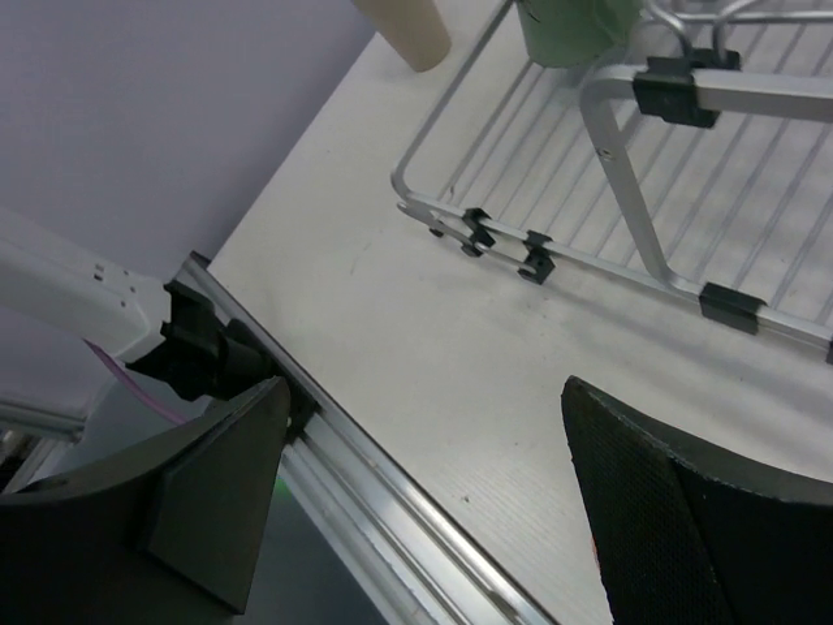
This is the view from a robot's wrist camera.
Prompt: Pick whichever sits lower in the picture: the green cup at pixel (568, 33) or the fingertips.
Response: the fingertips

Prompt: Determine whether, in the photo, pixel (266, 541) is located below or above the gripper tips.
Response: below

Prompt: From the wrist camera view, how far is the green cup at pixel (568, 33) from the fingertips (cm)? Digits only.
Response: 39.5

